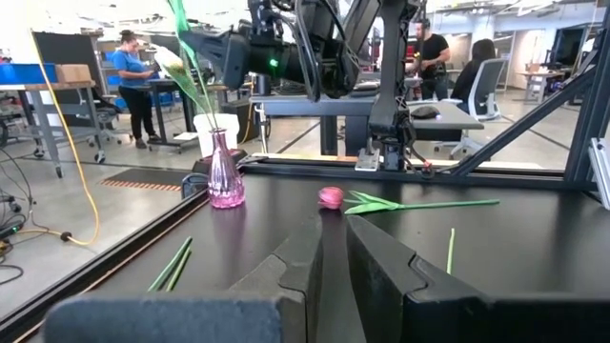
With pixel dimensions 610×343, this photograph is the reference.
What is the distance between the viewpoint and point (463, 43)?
4.359 meters

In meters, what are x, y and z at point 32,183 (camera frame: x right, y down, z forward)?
(-2.831, 0.094, 3.140)

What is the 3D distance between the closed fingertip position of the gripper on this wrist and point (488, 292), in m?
0.327

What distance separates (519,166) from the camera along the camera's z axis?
0.705 m

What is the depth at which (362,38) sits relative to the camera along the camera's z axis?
520 mm

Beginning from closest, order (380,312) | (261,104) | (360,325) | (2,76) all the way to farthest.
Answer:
(380,312) < (360,325) < (261,104) < (2,76)

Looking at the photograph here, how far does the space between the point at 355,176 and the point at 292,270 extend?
0.651 meters

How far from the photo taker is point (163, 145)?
14.477ft

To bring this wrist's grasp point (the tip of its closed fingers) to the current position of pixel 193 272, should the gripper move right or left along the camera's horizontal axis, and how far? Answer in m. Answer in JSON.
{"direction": "left", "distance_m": 0.159}

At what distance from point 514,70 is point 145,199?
506.7 cm

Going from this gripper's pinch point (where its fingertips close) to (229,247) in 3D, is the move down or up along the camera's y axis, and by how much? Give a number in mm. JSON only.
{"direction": "down", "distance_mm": 89}

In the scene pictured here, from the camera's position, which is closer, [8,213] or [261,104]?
[261,104]

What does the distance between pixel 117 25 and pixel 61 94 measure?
1.881 meters

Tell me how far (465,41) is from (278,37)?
15.924ft

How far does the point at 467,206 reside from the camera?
0.553 metres

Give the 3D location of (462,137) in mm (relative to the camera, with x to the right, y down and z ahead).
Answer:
(510, -121, 1011)

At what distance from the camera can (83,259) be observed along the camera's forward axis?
74.58 inches

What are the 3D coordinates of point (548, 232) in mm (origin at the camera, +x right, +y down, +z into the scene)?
(368, 88, 466)

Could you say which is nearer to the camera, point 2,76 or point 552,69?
point 2,76

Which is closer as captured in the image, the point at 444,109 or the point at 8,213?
the point at 444,109

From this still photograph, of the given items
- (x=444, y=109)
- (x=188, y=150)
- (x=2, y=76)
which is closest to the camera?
(x=444, y=109)

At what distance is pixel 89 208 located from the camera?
2.603 m

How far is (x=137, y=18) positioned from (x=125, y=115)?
60.09 inches

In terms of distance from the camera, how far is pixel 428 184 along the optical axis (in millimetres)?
654

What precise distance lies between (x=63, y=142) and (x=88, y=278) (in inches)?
165.06

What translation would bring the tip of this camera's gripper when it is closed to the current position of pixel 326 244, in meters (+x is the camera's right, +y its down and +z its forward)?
(0.017, 0.084, 0.343)

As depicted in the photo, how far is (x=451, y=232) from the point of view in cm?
47.2
